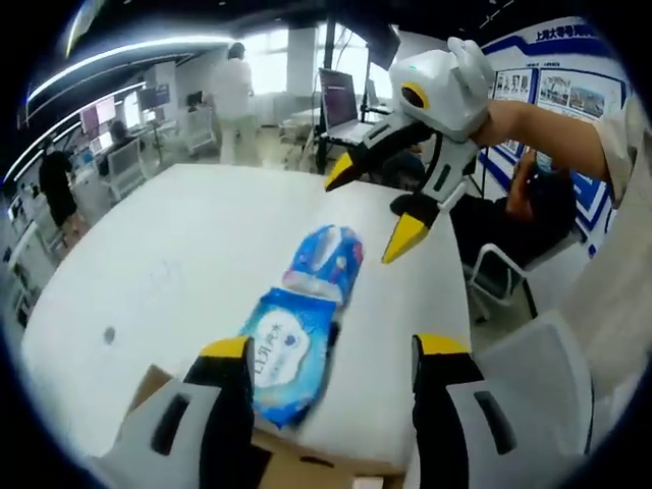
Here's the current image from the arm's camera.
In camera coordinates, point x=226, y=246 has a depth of 40.8 cm.
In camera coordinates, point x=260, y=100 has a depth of 389.6 cm.
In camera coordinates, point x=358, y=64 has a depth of 327.2 cm.
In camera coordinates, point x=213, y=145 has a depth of 265.1 cm.
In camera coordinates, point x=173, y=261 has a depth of 36.1 cm.
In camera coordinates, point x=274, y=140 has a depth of 355.7 cm.
